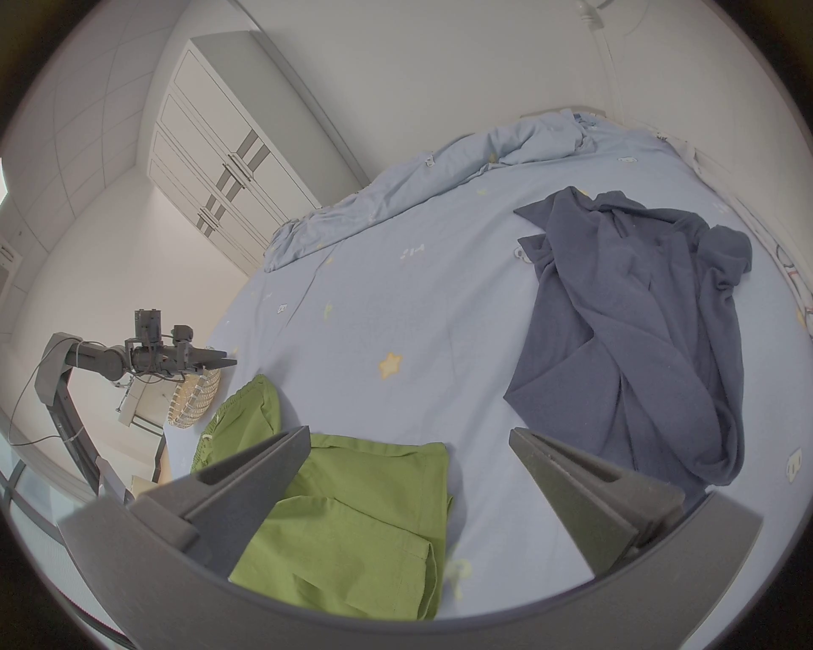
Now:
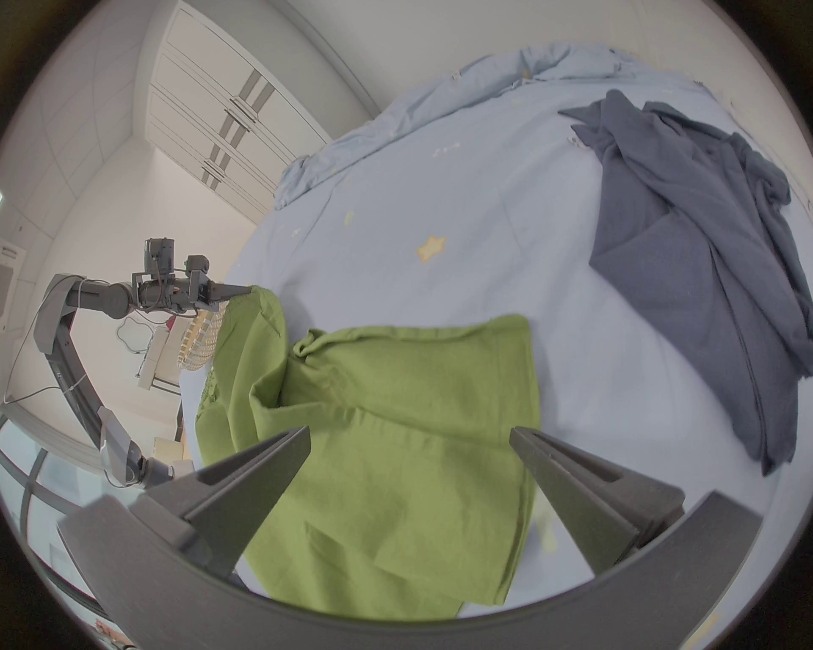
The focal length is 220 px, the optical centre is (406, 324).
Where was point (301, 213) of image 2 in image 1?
[288, 287]
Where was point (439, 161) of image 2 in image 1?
[405, 265]
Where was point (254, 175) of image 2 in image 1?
[248, 229]
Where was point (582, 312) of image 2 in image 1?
[491, 440]
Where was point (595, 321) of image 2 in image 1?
[500, 449]
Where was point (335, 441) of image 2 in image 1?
[313, 520]
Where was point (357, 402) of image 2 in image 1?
[329, 492]
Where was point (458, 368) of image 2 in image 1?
[397, 478]
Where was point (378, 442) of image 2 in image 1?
[344, 522]
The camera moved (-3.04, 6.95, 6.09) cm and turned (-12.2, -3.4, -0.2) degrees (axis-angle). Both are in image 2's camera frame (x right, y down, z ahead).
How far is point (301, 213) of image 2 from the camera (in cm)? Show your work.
Same point in image 1: (288, 287)
Lens distortion: too large to triangulate
Estimated depth ~ 57.2 cm
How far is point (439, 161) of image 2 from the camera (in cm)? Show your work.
Same point in image 1: (405, 265)
Lens distortion: too large to triangulate
Estimated depth ~ 29.5 cm
